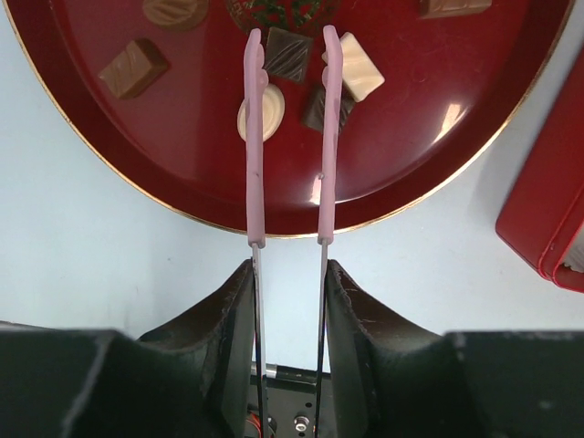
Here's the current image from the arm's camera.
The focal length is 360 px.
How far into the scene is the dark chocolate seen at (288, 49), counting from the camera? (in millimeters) 200 mm.
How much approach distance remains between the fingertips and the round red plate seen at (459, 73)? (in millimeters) 125 mm ahead.
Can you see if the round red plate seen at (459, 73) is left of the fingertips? Nope.
